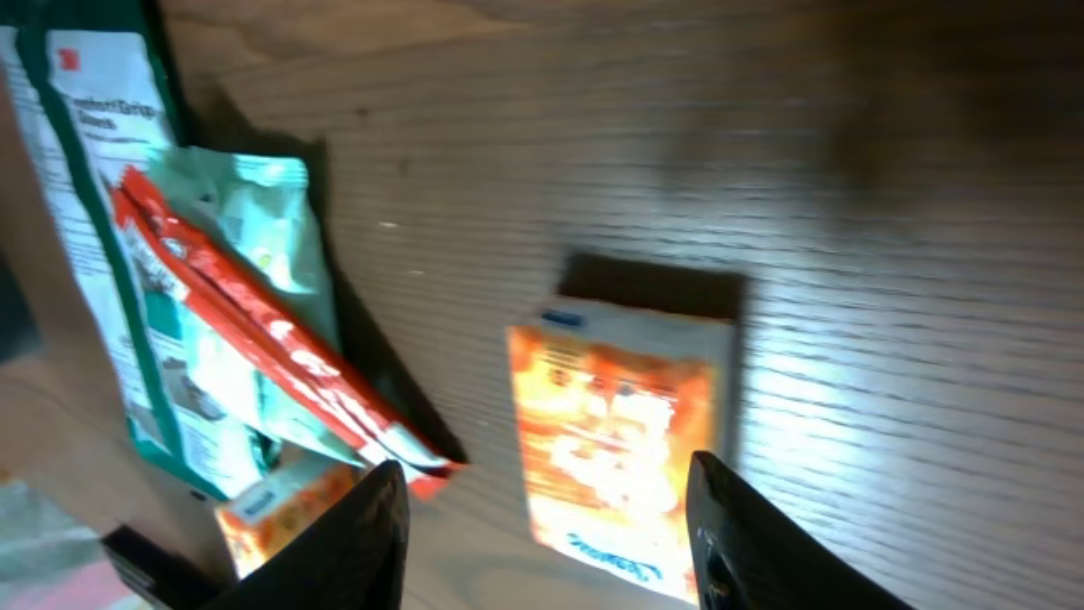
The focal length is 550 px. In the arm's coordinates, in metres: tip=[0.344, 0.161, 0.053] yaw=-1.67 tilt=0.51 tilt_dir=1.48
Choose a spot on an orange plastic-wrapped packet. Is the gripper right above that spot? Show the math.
Orange plastic-wrapped packet: at (619, 371)
Spot straight below the gripper: (618, 395)
Offset right in the image ≈ 0.000 m
Offset up in the image ≈ 0.005 m
Image right, in the arm's axes = (cos(yaw), sin(yaw)) = (cos(-1.67), sin(-1.67)) = (-0.099, -0.995)
Image up, in the arm's axes = (-sin(yaw), cos(yaw)) = (0.995, -0.099)
Move = offset right * image right + offset up * image up = 0.000 * (-0.099, -0.995) + 0.005 * (0.995, -0.099) = (0.005, 0.000) m
Goal = tip + move = (0.344, 0.161) + (0.005, 0.000) = (0.349, 0.161) m
Distance to move = sqrt(0.005^2 + 0.000^2) = 0.005 m
Lined up (within 0.02 m)? 0.005 < 0.02, so yes
